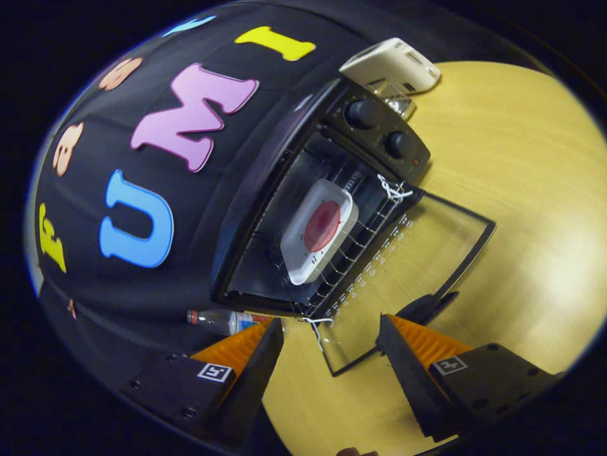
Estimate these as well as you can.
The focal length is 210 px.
sensor-to-toaster oven at pixel 325,209 distance (mm): 297
sensor-to-plastic bottle at pixel 224,322 distance (mm): 345
sensor-to-white tray at pixel 299,262 distance (mm): 301
